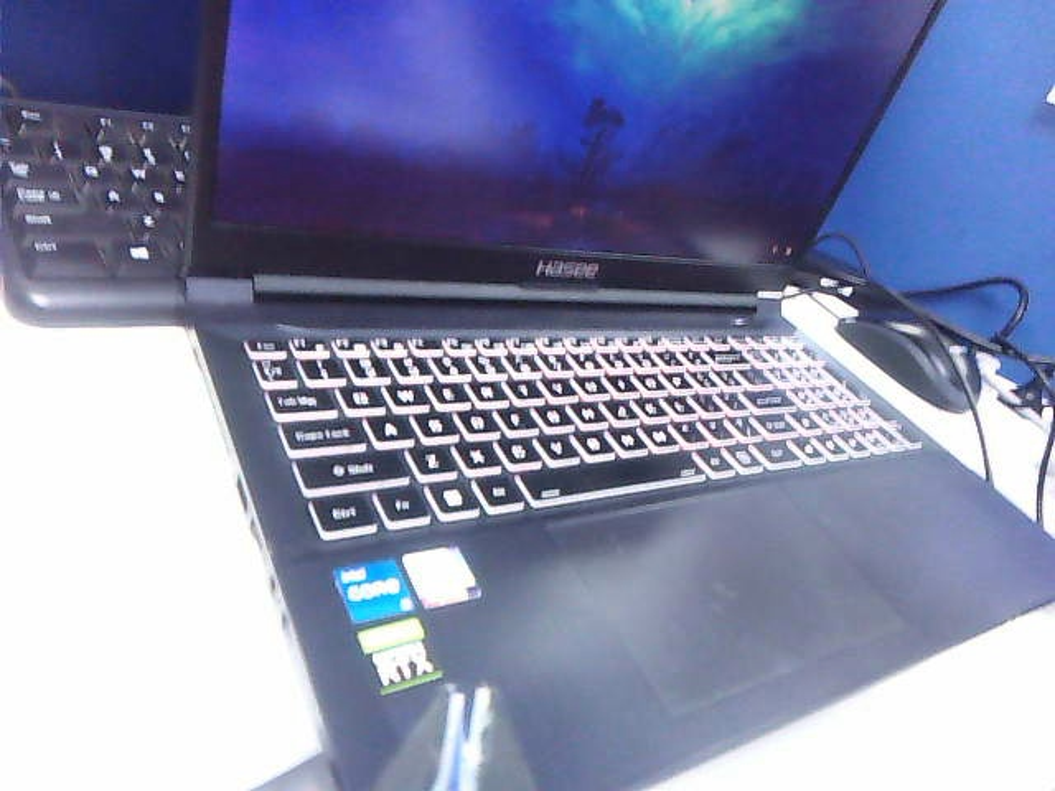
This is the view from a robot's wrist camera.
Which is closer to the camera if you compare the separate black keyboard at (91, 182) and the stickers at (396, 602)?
Pretty sure it's the stickers.

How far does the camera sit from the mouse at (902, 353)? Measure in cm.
Estimated at 50.5 centimetres.

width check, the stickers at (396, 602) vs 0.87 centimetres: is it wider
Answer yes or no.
Yes.

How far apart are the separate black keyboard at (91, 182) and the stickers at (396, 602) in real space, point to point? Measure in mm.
My estimate is 251 millimetres.

